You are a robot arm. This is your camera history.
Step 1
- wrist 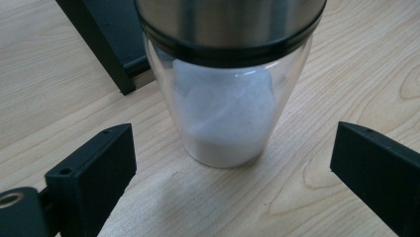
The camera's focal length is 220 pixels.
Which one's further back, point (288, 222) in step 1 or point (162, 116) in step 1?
Point (162, 116) in step 1.
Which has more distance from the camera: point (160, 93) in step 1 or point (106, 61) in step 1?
Point (160, 93) in step 1.
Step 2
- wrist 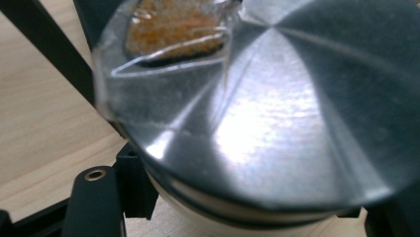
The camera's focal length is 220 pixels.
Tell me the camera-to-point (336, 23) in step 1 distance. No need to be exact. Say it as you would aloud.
Sixteen centimetres.
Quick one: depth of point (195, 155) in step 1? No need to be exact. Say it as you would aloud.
Ten centimetres.
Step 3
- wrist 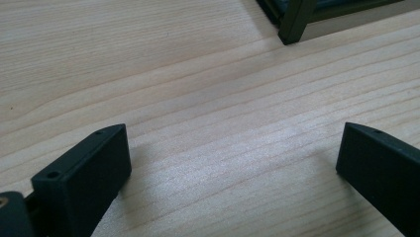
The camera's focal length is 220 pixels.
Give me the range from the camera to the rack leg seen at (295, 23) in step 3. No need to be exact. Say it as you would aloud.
Ten centimetres.
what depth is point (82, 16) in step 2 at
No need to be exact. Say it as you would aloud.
Twenty-two centimetres.
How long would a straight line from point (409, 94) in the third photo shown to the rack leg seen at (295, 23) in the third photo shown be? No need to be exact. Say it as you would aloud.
Six centimetres.
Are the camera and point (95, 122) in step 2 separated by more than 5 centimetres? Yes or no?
Yes.
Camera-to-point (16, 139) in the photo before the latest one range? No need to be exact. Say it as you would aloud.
Thirteen centimetres.
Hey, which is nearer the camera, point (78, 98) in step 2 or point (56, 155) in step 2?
Point (56, 155) in step 2.
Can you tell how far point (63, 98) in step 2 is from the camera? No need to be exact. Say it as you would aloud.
Fifteen centimetres.
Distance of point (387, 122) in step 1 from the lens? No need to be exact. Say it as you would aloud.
Twelve centimetres.
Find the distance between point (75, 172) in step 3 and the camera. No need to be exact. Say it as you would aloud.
Five centimetres.
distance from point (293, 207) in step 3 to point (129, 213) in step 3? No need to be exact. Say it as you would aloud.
Six centimetres.
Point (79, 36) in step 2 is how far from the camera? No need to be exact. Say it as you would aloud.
Twenty-one centimetres.
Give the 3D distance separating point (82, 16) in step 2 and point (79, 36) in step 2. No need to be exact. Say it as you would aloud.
Three centimetres.
